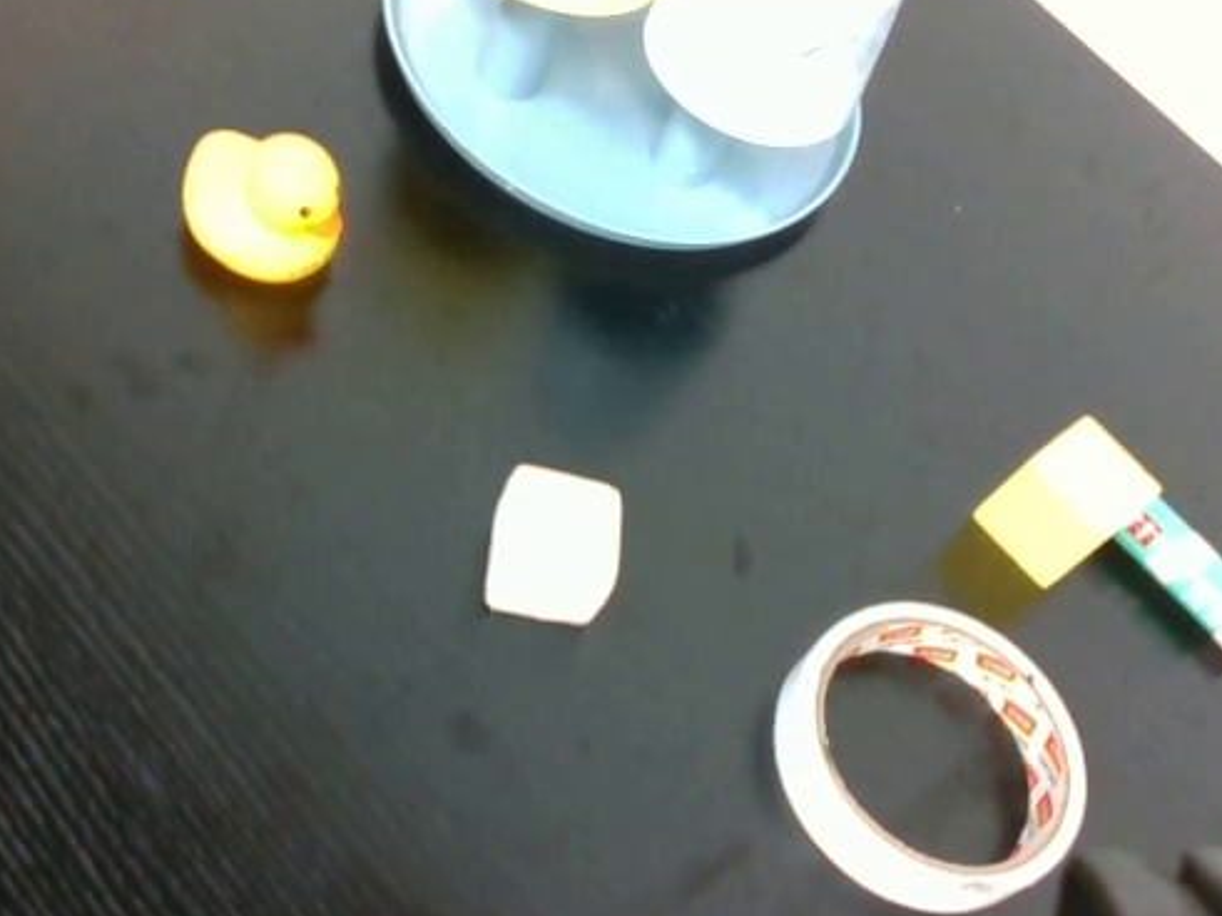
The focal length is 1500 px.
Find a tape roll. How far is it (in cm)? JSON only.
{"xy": [932, 635], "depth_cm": 48.0}
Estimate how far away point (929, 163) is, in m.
0.631
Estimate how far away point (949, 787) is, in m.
0.471
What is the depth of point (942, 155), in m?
0.636
